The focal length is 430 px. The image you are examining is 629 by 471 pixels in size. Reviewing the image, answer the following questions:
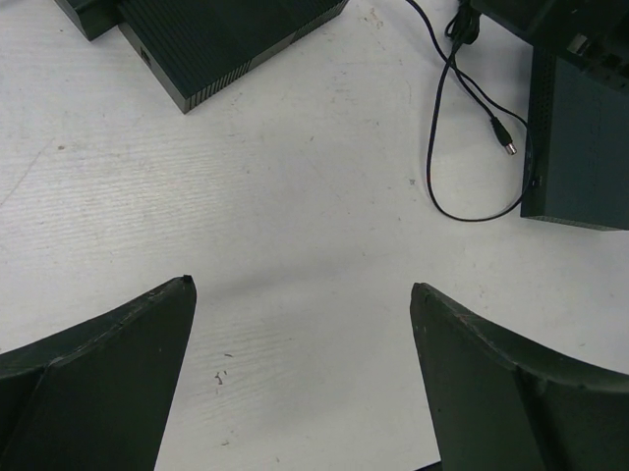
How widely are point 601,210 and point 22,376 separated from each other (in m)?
0.413

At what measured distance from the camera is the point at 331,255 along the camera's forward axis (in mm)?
308

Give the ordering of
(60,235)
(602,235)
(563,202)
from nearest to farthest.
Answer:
(60,235) → (563,202) → (602,235)

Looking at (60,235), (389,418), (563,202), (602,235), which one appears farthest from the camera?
(602,235)

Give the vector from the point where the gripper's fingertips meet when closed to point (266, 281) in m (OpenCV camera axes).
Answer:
(-0.028, 0.013, 0.144)

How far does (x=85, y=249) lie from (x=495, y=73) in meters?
0.342

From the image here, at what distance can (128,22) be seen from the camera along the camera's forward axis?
24.5 centimetres

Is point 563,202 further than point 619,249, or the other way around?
point 619,249

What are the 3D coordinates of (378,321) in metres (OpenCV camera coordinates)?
(0.048, 0.064, 0.318)

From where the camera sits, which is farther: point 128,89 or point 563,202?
point 563,202

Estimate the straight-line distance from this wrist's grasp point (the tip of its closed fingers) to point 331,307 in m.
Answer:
0.162

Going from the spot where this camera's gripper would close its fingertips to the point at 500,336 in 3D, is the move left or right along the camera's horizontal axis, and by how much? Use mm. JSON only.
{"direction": "right", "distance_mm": 46}

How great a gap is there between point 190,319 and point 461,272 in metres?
0.252

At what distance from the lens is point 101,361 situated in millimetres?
87

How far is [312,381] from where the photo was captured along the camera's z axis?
30.1 cm

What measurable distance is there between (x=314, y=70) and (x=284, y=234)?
121 mm

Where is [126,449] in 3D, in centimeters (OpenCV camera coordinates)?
(-4.4, 5.0, 9.9)

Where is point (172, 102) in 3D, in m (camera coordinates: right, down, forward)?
(-0.092, -0.087, 0.277)

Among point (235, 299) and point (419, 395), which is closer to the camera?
point (235, 299)

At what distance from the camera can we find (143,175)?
0.270 metres

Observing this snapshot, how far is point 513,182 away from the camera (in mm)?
360

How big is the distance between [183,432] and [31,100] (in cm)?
22.6

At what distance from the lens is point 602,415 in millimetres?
49

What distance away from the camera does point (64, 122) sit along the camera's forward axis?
257 mm

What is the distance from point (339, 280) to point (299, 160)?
0.091 metres

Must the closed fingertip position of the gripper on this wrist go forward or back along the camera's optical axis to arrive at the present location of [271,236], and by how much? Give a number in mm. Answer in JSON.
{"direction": "forward", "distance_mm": 146}

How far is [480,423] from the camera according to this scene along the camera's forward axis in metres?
0.085
